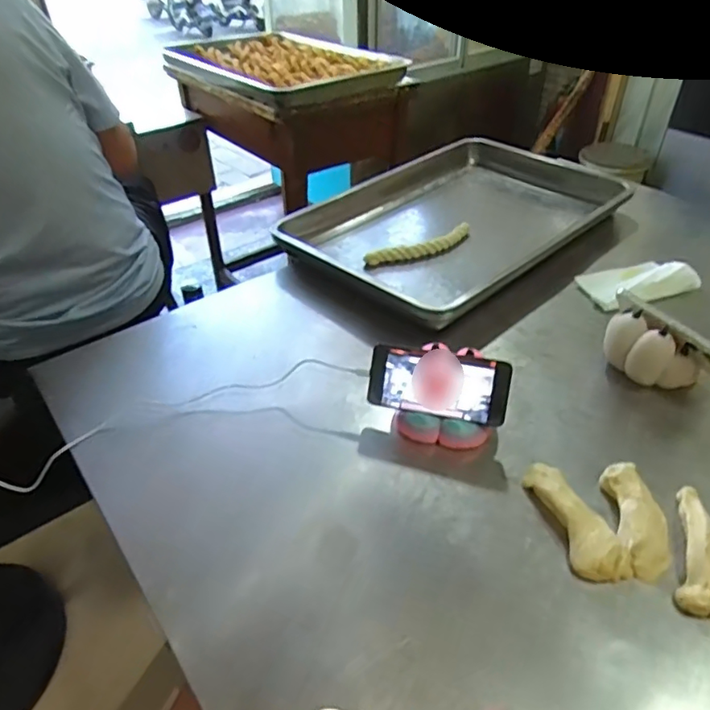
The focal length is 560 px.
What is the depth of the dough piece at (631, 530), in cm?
56.4
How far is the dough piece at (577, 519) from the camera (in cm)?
56.9
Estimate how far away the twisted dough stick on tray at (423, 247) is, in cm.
101.5
